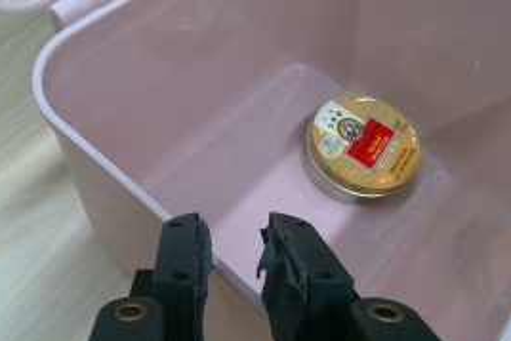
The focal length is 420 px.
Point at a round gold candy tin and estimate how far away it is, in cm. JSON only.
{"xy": [361, 157], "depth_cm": 25.2}
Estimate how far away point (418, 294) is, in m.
0.247
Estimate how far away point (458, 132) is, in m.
0.265
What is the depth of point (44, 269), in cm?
23.2
